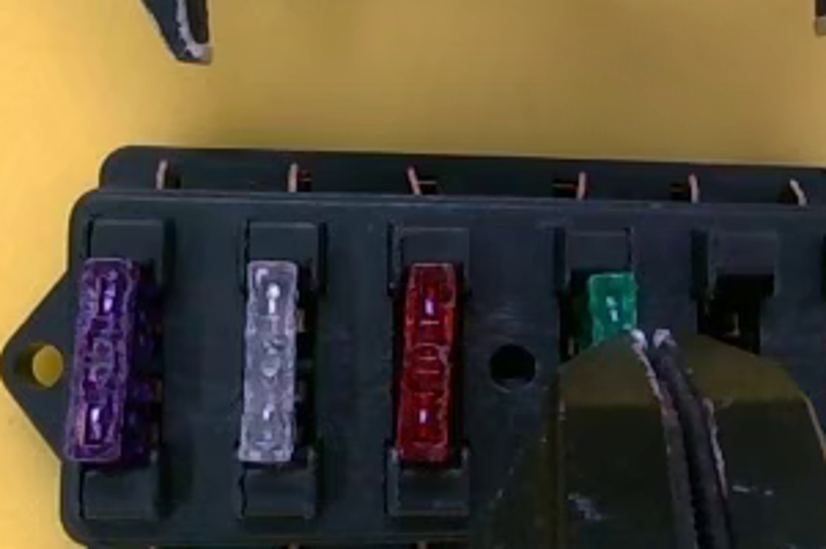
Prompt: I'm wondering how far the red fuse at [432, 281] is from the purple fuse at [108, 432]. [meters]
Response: Roughly 0.034 m.

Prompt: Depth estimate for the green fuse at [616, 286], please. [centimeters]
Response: The camera is 11.3 cm from the green fuse at [616, 286].

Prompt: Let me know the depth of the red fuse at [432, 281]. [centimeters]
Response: Approximately 11.0 cm.

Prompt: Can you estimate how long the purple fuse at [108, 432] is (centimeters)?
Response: 2.0 cm end to end.

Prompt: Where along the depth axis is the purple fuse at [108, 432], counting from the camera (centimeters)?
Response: 10.0 cm from the camera.

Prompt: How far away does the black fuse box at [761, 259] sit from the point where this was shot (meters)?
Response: The camera is 0.116 m from the black fuse box at [761, 259].

